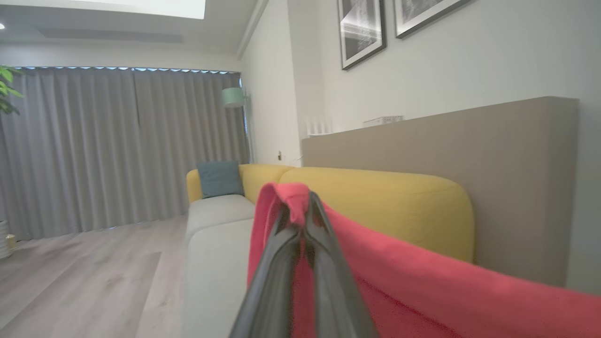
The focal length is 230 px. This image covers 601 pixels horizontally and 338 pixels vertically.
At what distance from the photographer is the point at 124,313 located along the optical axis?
1.203 metres

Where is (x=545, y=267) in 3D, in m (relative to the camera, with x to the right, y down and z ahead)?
(0.687, 0.247, 0.603)

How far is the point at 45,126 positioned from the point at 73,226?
1.291 metres

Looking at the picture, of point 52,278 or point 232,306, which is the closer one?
point 232,306

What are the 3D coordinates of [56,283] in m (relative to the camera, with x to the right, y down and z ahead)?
(-1.775, 0.761, 1.558)

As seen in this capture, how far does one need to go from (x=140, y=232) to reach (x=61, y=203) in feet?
3.815

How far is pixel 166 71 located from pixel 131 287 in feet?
9.706

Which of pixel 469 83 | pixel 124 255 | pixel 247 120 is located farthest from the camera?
pixel 247 120

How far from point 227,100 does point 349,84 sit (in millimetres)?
1984

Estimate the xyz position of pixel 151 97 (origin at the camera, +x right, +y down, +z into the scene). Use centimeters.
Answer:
(-207.2, -113.8, 314.4)

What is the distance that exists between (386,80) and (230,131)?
2.752 m

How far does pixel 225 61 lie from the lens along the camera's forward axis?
3.494 meters

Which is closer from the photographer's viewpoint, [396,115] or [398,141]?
[398,141]

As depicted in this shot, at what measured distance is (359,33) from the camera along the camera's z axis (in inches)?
58.84

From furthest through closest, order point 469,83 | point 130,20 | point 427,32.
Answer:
point 130,20 > point 427,32 > point 469,83

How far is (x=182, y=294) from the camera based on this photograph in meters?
1.352

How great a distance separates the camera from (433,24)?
1.085m

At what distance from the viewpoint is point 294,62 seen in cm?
189.7

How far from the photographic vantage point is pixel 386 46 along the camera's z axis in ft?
4.447

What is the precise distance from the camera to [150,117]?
3141 millimetres

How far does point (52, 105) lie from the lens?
265.9 cm

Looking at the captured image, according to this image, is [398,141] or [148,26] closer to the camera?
[398,141]

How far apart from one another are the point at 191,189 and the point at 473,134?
103.65 inches
